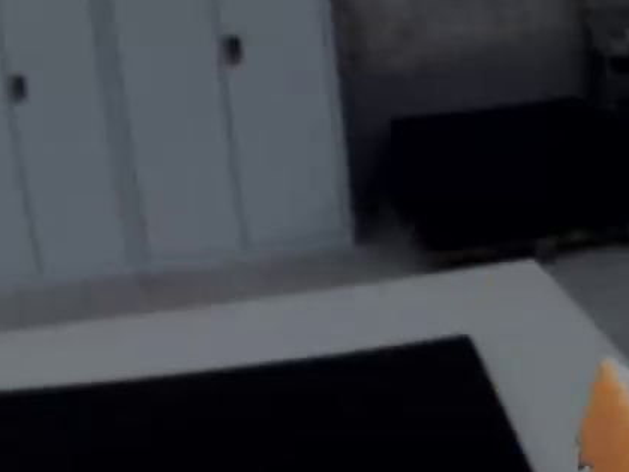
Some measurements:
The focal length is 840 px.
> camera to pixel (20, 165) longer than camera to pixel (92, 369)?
Yes
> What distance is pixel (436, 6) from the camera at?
3.92 m
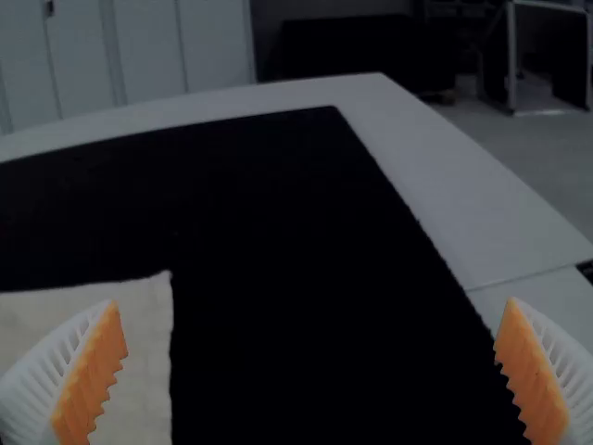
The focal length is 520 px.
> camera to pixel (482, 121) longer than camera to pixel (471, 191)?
Yes
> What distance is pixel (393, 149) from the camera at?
0.74 m
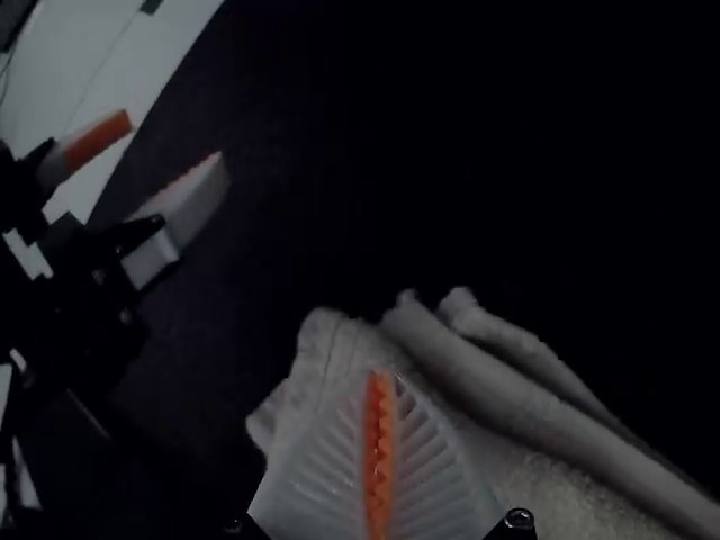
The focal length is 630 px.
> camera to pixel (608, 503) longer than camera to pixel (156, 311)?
No
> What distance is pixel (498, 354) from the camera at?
0.22 m
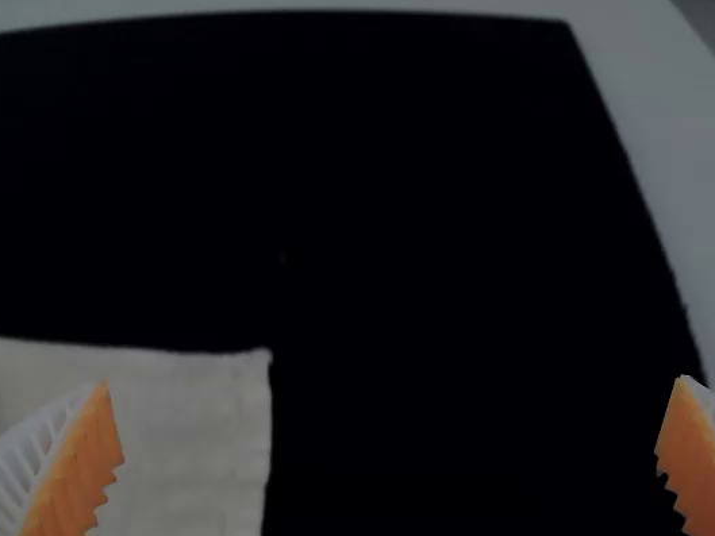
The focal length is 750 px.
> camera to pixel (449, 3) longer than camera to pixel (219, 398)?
Yes
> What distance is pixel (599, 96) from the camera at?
0.62 m
